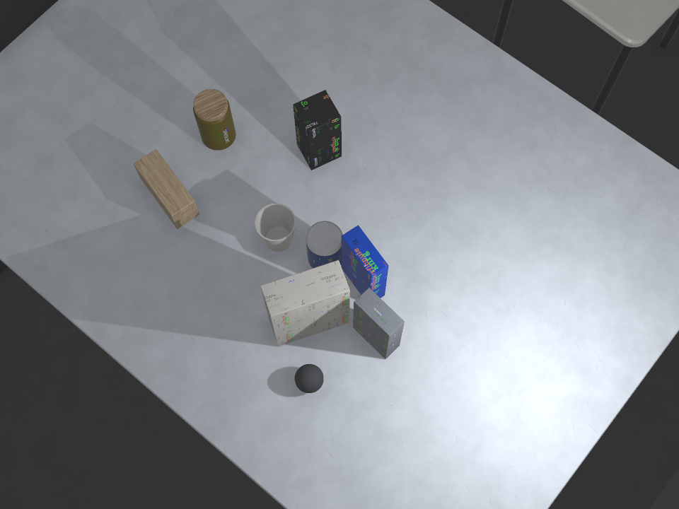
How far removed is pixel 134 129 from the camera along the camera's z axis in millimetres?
2061

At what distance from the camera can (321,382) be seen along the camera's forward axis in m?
1.822

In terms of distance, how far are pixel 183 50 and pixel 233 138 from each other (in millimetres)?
265

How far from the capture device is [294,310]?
170.9 cm

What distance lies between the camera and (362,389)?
185.7 cm

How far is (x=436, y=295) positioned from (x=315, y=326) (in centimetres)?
26.2

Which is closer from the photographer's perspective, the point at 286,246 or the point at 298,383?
the point at 298,383

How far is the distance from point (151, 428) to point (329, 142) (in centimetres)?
107.0

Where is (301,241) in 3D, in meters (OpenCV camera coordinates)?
(-0.079, -0.027, 1.967)

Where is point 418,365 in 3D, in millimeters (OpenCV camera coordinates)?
(156, 220, 1873)

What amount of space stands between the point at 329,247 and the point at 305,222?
0.512 feet

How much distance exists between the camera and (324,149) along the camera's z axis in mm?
1964

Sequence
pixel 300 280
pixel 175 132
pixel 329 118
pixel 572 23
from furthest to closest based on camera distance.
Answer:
pixel 572 23, pixel 175 132, pixel 329 118, pixel 300 280

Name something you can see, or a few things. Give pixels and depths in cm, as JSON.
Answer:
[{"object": "box", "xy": [307, 302], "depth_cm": 170.3}, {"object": "cup", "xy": [276, 226], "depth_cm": 197.3}]

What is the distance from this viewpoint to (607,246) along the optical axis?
6.432 feet

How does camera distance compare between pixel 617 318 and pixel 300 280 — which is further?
pixel 617 318

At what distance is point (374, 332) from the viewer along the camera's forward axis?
1.787 m

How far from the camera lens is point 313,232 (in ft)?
6.087
